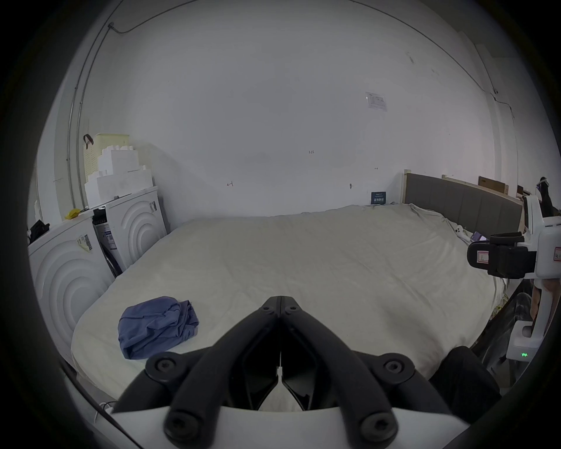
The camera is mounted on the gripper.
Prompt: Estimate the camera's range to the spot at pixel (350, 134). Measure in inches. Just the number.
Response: 46

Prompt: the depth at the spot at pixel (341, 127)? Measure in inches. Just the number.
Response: 45

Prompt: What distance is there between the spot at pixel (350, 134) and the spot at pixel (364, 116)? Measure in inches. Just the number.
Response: 9

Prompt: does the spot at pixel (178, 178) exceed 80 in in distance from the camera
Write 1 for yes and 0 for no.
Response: 0

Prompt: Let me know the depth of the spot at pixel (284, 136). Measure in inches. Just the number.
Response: 45

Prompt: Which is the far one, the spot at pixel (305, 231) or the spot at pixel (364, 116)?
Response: spot at pixel (364, 116)

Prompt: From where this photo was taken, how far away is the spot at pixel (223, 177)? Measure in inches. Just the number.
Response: 47

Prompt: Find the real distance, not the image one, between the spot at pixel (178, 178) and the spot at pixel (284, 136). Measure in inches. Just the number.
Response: 36

